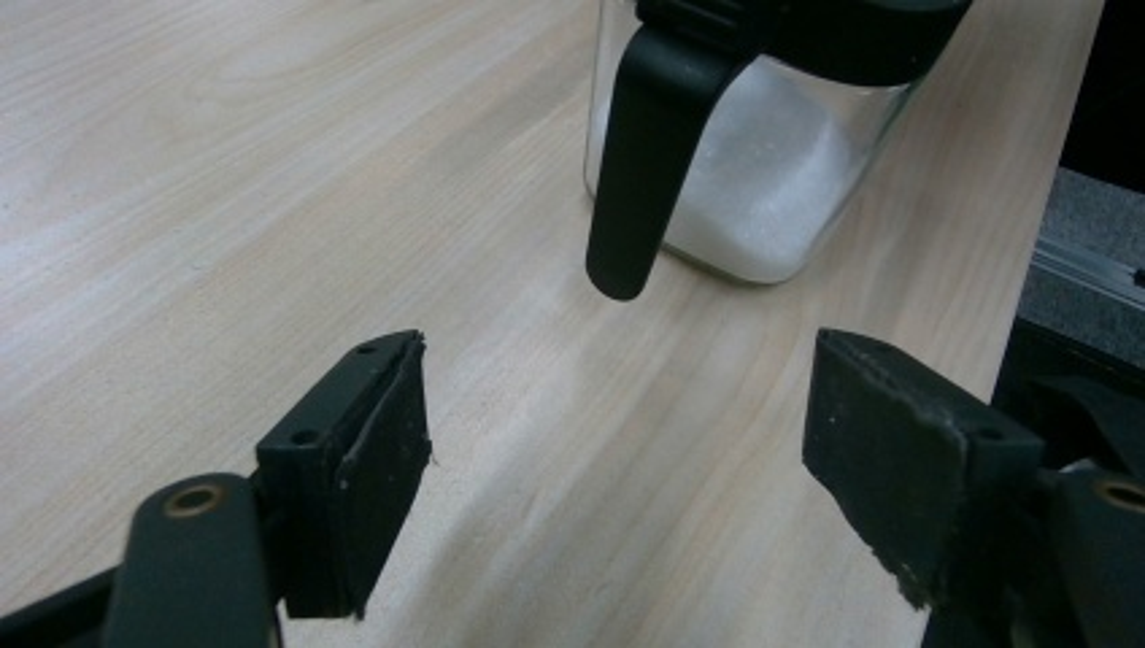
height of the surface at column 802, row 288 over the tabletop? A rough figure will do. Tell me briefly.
Its height is 0 in.
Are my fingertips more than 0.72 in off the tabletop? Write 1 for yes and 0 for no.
1
